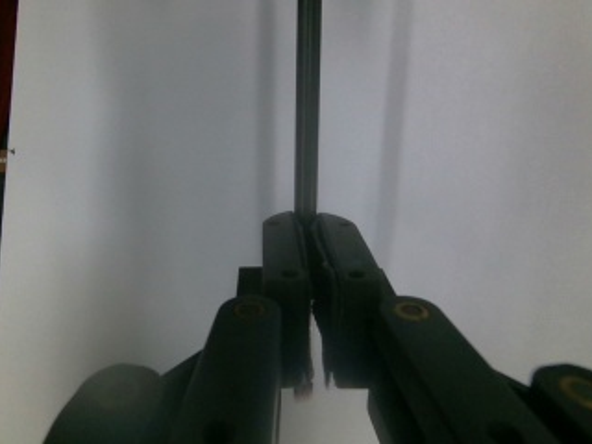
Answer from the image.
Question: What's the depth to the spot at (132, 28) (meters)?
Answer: roughly 0.148 m

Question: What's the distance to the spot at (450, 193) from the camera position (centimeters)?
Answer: roughly 15.3 cm

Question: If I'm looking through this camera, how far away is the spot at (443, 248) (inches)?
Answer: roughly 6.1 in

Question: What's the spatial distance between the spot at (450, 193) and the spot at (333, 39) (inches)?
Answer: roughly 2.8 in

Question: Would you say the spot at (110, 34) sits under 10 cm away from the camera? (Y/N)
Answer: N

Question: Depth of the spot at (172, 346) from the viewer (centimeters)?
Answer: roughly 15.6 cm

